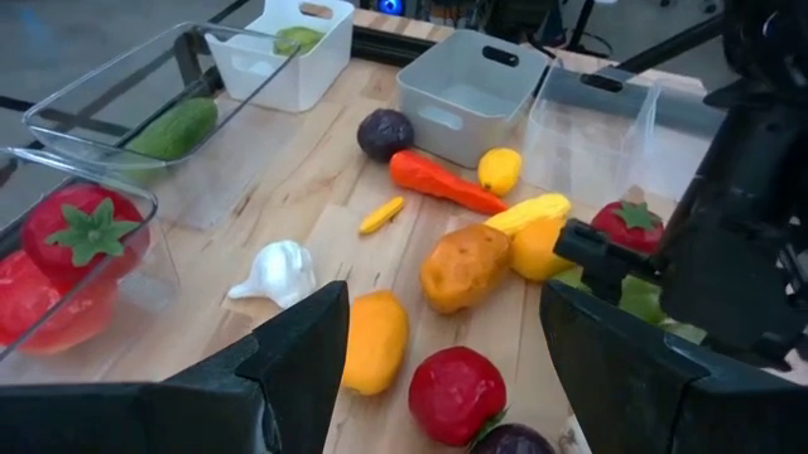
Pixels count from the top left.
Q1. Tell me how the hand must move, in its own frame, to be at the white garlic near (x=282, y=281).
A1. left 4.3 inches; down 3.6 inches; forward 7.6 inches

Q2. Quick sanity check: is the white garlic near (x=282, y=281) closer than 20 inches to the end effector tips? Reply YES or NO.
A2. YES

